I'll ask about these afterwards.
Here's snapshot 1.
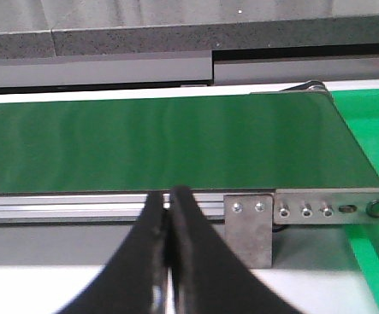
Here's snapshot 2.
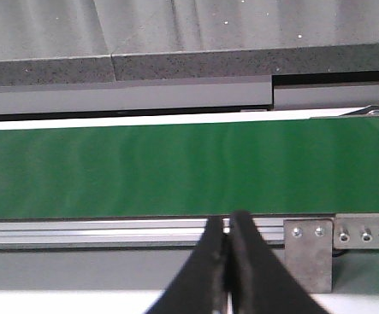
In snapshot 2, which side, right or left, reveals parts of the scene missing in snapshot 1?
left
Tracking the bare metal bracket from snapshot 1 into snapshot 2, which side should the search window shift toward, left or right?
right
